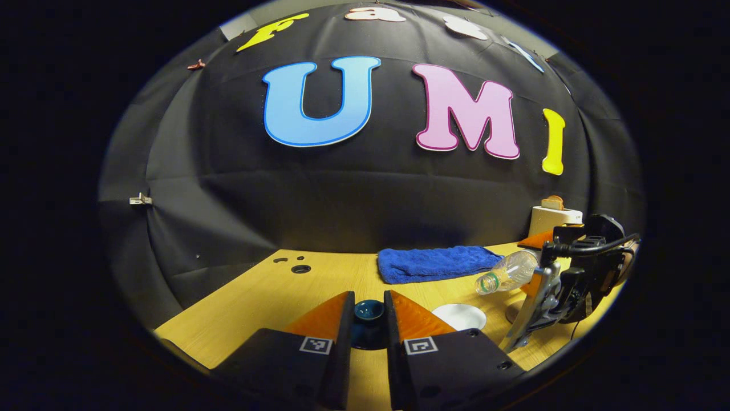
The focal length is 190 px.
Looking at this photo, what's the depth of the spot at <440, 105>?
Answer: About 14.4 in.
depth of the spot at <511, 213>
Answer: 17.7 in or so.
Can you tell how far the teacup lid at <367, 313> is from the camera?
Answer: I'd say 4.6 in.
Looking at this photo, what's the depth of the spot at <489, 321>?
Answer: Maybe 7.2 in.
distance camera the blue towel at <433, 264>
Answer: 16.0 in from the camera.
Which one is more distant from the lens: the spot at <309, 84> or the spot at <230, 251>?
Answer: the spot at <230, 251>
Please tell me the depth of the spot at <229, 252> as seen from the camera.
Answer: 19.5 in or so.
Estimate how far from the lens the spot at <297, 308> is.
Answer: The spot at <297, 308> sits about 10.4 in away.
